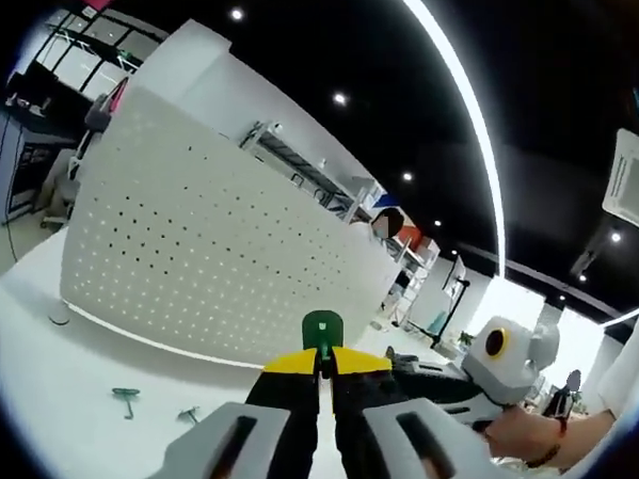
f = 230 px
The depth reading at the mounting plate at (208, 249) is 0.32 m.
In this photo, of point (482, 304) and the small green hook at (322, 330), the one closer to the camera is the small green hook at (322, 330).
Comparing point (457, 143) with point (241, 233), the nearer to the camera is point (241, 233).
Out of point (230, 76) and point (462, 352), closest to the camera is point (230, 76).
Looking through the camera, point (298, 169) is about 2.85 m away.
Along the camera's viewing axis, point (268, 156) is 2.66 m out.
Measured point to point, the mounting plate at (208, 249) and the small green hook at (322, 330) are 0.26 m apart.
